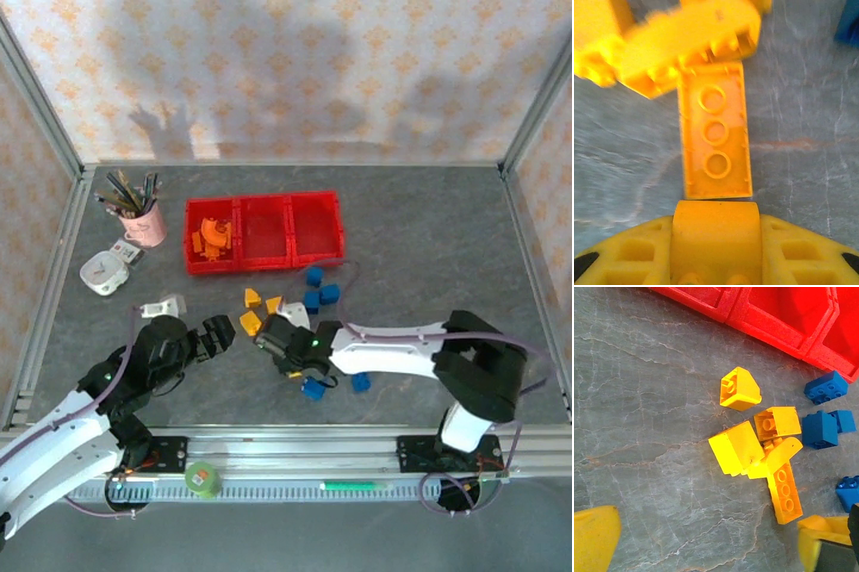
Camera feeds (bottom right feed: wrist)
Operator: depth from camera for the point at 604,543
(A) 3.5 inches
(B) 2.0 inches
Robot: A
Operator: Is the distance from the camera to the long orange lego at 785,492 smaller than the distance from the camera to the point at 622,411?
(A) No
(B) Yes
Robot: A
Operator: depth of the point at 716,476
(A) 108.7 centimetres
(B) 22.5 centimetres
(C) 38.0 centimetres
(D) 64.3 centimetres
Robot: B
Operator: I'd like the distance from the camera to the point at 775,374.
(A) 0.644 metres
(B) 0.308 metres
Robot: B
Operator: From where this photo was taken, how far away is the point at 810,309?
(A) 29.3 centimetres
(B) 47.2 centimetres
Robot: A
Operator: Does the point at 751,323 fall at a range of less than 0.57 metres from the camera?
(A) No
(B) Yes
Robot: B
